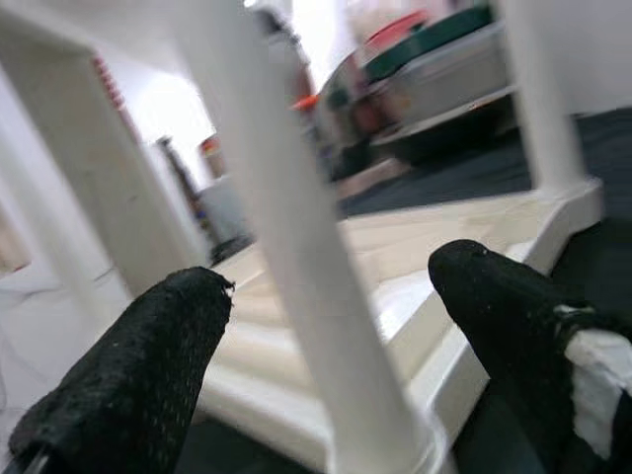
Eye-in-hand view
Q1. What distance is the spot at column 169, row 27 from the camera at?
A1. 14.0 centimetres.

Q2. What's the range from the camera to the spot at column 560, row 337?
A2. 6.1 centimetres.

Q3. Which one is farther, camera-wise: the spot at column 549, row 174 or the spot at column 298, row 313?
A3. The spot at column 549, row 174.

Q4. How much farther than the spot at column 156, row 391 is the spot at column 392, row 416 from the camera?
A4. 11.0 centimetres.

Q5. Please compute the straight-line distance between the spot at column 549, row 174 and the spot at column 298, row 313.
A5. 34.4 centimetres.

